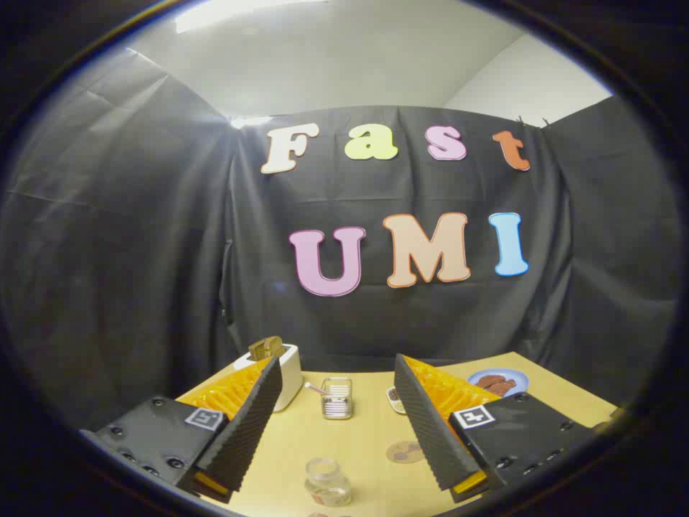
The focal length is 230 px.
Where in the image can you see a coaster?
(405, 452)

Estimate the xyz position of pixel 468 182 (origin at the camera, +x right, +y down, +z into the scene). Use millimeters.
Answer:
(575, -415, 938)

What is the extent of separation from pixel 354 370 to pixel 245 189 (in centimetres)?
101.3

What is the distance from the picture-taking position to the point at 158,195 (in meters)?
0.661

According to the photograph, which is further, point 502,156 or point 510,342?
point 502,156

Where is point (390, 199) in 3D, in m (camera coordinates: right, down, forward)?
(0.190, -0.281, 0.930)

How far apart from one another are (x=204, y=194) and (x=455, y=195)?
3.639 feet

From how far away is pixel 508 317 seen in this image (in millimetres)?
825

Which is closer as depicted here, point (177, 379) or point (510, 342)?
point (177, 379)

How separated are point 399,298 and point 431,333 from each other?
21.4cm

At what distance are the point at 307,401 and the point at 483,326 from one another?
76.2 centimetres

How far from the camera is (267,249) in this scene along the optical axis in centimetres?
92.9

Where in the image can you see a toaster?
(288,371)

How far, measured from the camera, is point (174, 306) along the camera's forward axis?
0.692 metres

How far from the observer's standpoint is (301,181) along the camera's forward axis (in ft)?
3.176

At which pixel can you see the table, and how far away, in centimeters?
(368, 439), 36.7 centimeters

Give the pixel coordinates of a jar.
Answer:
(327, 481)

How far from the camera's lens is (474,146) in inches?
38.29

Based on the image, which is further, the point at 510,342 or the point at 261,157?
the point at 261,157

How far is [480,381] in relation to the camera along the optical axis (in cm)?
53.2

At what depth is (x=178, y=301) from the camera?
0.713m
